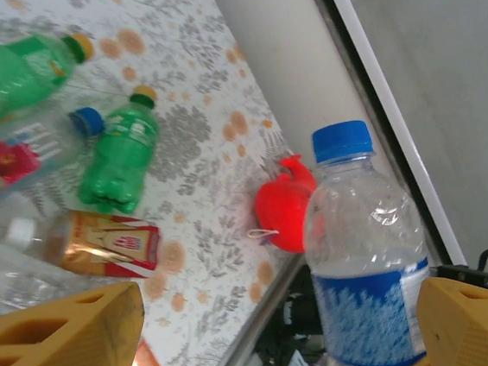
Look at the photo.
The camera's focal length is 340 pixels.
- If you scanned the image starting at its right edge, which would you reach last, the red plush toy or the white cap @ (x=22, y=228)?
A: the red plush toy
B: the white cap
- B
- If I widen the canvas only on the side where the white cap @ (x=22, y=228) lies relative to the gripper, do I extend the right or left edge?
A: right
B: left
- B
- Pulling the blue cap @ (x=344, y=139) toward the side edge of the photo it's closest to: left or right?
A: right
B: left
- A
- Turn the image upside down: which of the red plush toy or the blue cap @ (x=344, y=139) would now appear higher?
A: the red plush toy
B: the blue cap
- A
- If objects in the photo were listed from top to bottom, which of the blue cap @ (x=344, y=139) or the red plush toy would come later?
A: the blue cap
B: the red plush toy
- B
